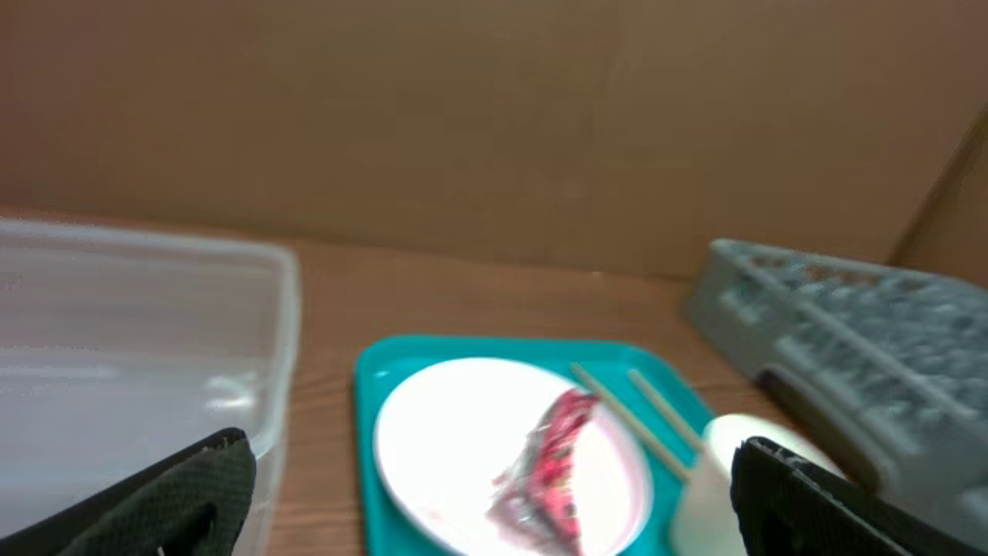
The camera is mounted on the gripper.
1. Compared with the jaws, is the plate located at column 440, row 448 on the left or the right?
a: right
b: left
b
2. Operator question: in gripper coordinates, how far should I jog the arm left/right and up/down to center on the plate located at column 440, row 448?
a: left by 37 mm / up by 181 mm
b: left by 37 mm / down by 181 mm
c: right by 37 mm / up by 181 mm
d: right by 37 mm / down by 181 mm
b
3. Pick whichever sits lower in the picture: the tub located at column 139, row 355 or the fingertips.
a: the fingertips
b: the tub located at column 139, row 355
a
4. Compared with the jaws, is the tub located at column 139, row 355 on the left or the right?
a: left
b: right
a
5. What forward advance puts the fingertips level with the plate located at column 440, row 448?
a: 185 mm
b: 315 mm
a
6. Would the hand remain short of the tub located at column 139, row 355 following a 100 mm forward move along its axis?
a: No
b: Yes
b
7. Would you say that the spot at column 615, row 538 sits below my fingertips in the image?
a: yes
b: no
a
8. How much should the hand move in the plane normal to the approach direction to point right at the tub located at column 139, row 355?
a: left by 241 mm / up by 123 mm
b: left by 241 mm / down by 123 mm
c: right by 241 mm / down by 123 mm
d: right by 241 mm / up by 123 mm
b
